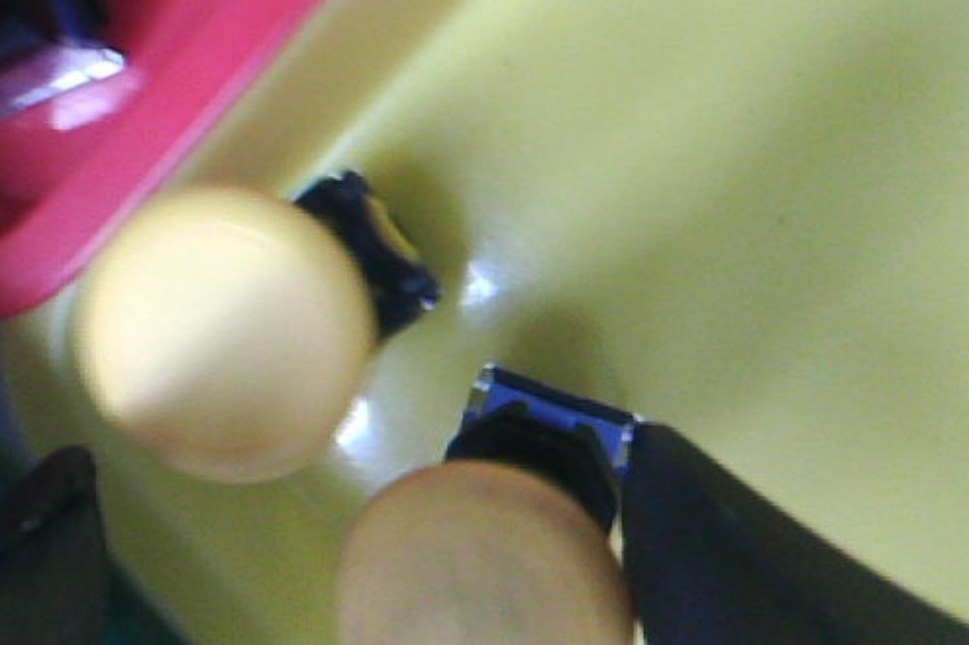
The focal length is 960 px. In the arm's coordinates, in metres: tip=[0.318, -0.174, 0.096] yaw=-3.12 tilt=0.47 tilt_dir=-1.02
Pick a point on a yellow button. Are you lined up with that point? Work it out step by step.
Yellow button: at (485, 600)
Spot straight below the gripper: (369, 511)
Gap right in the picture ≈ 0.015 m
Gap up in the picture ≈ -0.008 m
Picture right, in the arm's axes = (cos(yaw), sin(yaw)) = (cos(-3.12), sin(-3.12)) = (-1.000, -0.022)
Picture up, in the arm's axes = (-sin(yaw), cos(yaw)) = (0.022, -1.000)
Move = gap right * picture right + gap up * picture up = 0.015 * (-1.000, -0.022) + (-0.008) * (0.022, -1.000) = (-0.015, 0.008) m
Goal = tip + move = (0.318, -0.174) + (-0.015, 0.008) = (0.303, -0.166) m
Distance to move = sqrt((-0.015)^2 + 0.008^2) = 0.017 m
Lined up (within 0.02 m)? 0.017 < 0.02, so yes
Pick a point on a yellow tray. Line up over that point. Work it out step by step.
Yellow tray: at (750, 97)
Spot straight below the gripper: (369, 511)
Gap right in the picture ≈ 0.056 m
Gap up in the picture ≈ 0.061 m
Picture right, in the arm's axes = (cos(yaw), sin(yaw)) = (cos(-3.12), sin(-3.12)) = (-1.000, -0.022)
Picture up, in the arm's axes = (-sin(yaw), cos(yaw)) = (0.022, -1.000)
Move = gap right * picture right + gap up * picture up = 0.056 * (-1.000, -0.022) + 0.061 * (0.022, -1.000) = (-0.055, -0.062) m
Goal = tip + move = (0.318, -0.174) + (-0.055, -0.062) = (0.263, -0.236) m
Distance to move = sqrt((-0.055)^2 + (-0.062)^2) = 0.083 m
Already lined up (within 0.02 m)? 0.083 >= 0.02, so no
